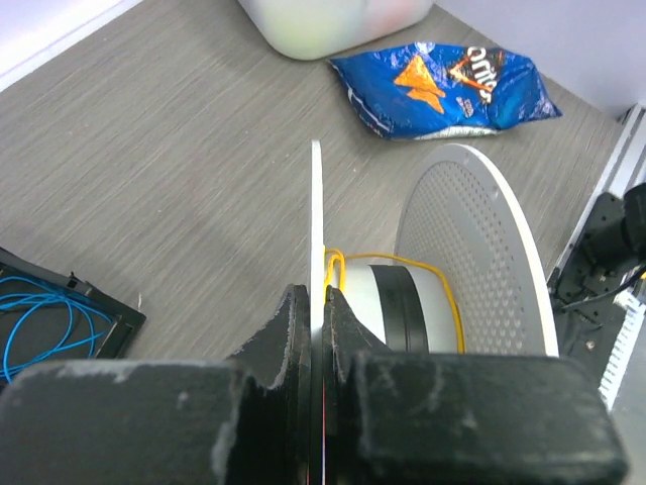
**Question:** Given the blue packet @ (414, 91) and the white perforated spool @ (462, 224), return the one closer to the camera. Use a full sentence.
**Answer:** From the camera's viewpoint, the closer of the blue packet @ (414, 91) and the white perforated spool @ (462, 224) is the white perforated spool.

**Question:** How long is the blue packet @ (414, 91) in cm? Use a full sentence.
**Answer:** At full length, the blue packet @ (414, 91) measures close to 27.4 cm.

